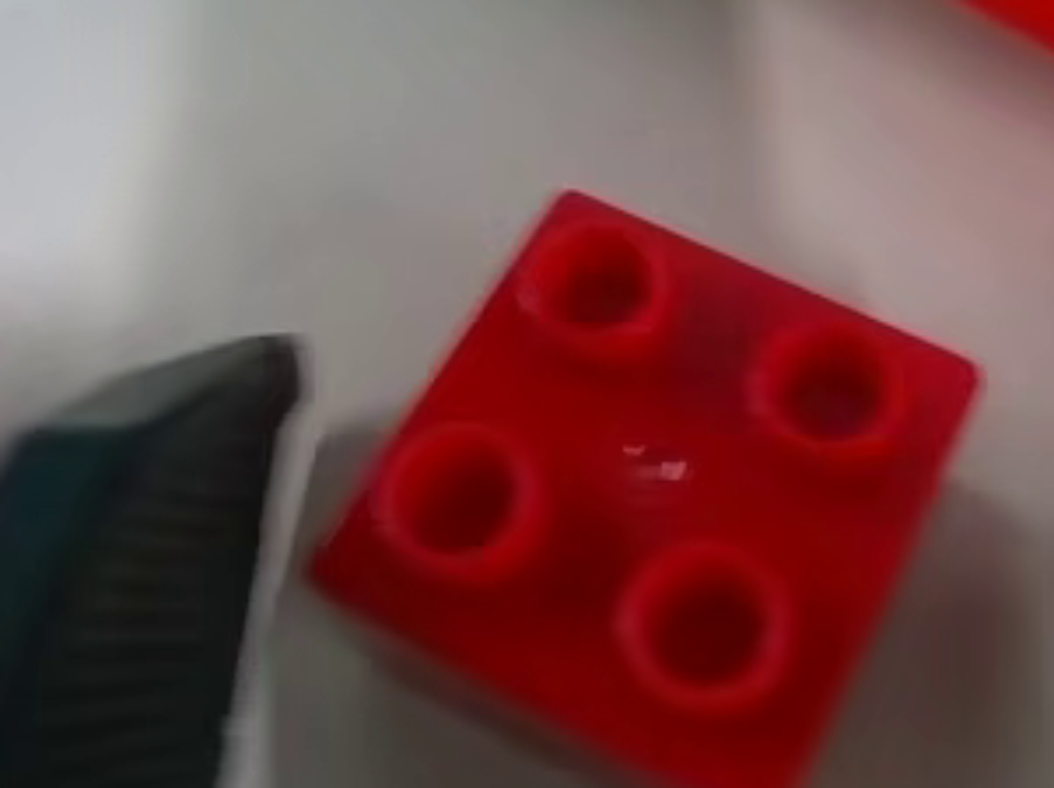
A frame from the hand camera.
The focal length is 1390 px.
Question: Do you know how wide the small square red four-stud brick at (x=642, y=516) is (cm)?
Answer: Around 3.2 centimetres.

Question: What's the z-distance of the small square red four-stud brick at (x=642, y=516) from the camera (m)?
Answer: Around 0.085 metres.

